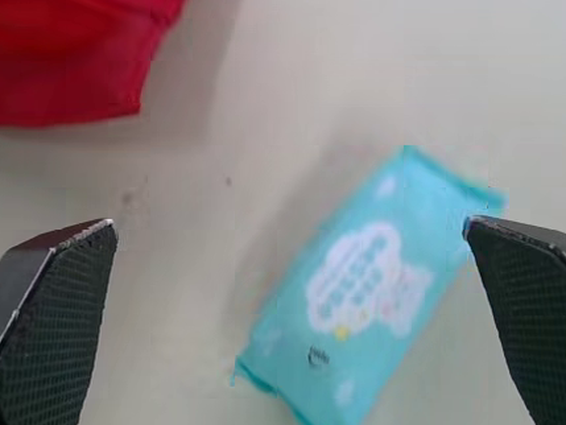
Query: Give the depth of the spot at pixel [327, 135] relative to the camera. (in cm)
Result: 20.8 centimetres.
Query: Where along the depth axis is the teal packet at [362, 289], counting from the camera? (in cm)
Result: 16.5 centimetres.
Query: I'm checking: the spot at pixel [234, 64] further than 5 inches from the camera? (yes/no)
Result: Yes.
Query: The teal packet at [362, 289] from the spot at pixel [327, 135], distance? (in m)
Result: 0.070 metres.
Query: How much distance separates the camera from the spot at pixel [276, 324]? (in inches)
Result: 6.2 inches.
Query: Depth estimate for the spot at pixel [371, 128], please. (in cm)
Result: 21.0 centimetres.
